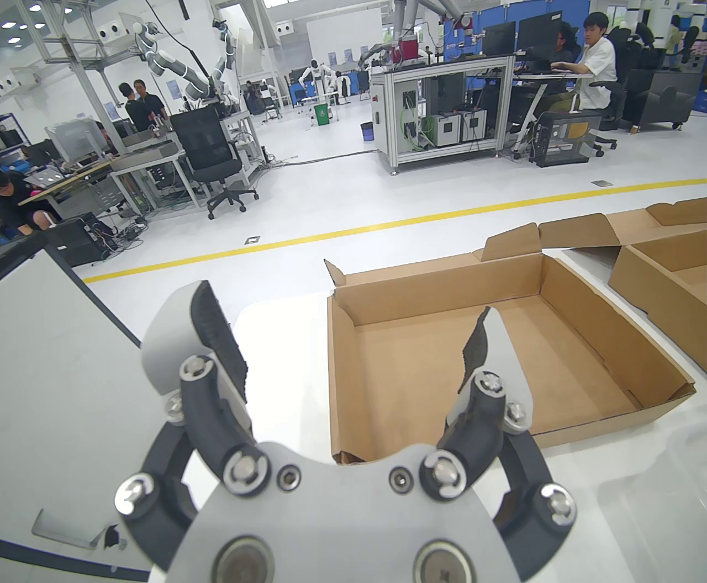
Farther one, the point at (242, 8) or the point at (403, 84)? Answer: The farther one is the point at (242, 8).
Farther one, the point at (484, 96) or the point at (136, 267)? Answer: The farther one is the point at (484, 96).
Farther one, the point at (293, 244) or the point at (131, 256)? Answer: The farther one is the point at (131, 256).
What is the depth value of the point at (79, 263) (cm)? Round it. Answer: About 269 centimetres.
How much is the distance from the point at (484, 96) to the point at (293, 244) (cm)? Round it. Answer: Close to 277 centimetres.
